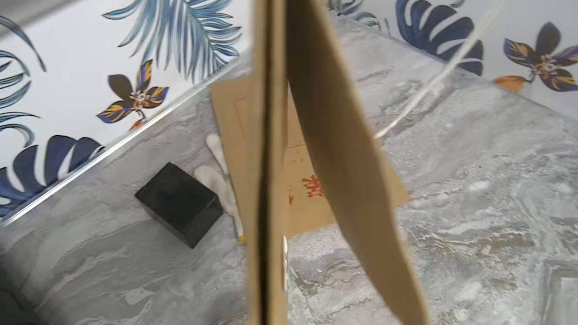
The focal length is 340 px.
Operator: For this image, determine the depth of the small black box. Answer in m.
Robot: Around 0.467 m
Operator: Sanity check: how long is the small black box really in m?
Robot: Around 0.113 m
